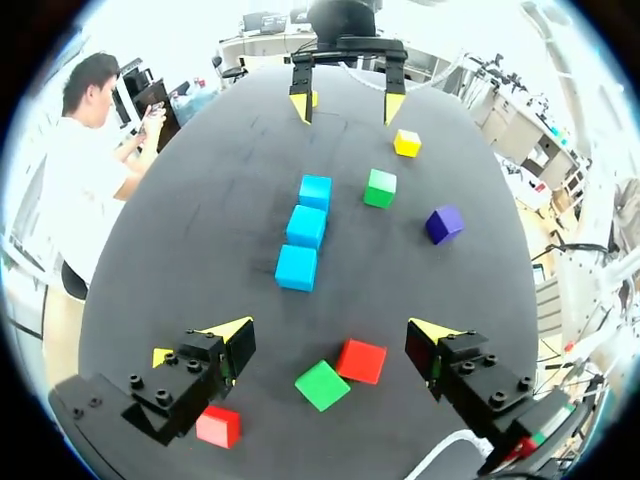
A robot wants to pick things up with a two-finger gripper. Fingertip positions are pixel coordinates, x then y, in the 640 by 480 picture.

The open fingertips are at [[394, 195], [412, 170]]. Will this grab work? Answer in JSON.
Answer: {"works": false, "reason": "finger_hits_object"}

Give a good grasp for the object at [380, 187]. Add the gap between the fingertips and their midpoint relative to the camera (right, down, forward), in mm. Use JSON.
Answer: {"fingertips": [[356, 188], [398, 199]], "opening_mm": 53, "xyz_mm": [57, -60, 241]}

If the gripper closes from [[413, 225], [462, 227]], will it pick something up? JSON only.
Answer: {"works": true}

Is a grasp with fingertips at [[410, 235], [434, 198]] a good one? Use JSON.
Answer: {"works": false, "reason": "slips"}

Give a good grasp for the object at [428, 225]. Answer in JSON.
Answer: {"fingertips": [[425, 208], [453, 253]]}

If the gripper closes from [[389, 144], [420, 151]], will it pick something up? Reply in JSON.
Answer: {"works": true}

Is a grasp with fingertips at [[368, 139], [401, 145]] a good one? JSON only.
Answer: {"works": false, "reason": "finger_hits_object"}

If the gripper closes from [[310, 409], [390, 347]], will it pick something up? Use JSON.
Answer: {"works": true}

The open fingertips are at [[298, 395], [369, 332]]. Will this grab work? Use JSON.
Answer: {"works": true}

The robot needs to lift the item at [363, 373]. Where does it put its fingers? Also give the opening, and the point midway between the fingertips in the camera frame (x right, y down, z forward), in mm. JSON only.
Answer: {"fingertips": [[320, 343], [363, 393]], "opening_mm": 60, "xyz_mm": [11, 106, 155]}

